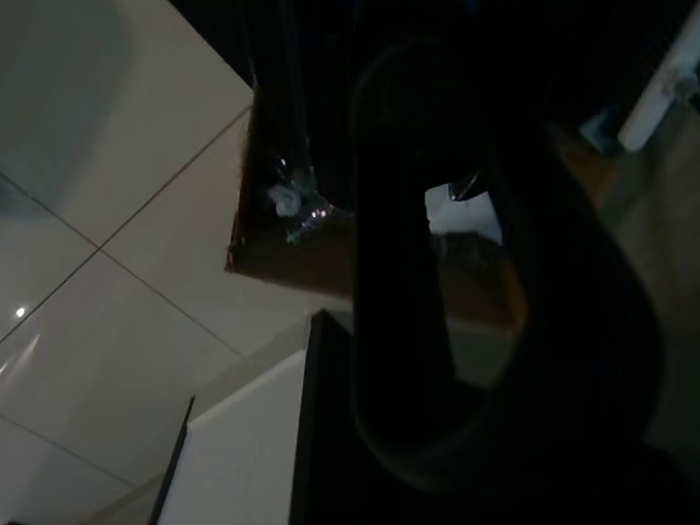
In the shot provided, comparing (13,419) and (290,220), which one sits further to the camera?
(13,419)

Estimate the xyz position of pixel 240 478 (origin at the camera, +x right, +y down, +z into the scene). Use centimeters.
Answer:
(-16.8, 33.1, 77.8)

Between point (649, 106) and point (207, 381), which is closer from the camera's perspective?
point (649, 106)

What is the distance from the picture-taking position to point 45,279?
2.996ft

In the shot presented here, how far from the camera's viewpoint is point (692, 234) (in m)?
0.88

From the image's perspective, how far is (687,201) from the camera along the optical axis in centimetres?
84.7

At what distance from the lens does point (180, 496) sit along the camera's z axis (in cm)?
85.6

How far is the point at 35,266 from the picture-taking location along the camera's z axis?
0.90 m

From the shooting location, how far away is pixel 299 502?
0.65 meters

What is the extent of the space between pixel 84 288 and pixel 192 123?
387mm

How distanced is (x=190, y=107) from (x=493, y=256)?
519mm

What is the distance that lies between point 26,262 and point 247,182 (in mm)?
506

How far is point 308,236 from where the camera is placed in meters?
0.77

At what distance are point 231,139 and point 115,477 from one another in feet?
3.00

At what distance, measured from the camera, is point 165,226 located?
0.86 meters

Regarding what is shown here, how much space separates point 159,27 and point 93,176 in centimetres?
26.5

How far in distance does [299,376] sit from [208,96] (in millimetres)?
462

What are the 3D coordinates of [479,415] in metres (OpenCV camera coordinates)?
(0.018, 0.022, 0.072)

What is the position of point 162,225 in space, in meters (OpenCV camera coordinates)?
(-0.316, -0.063, 0.860)

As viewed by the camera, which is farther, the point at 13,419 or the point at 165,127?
the point at 13,419

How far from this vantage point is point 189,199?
0.83m
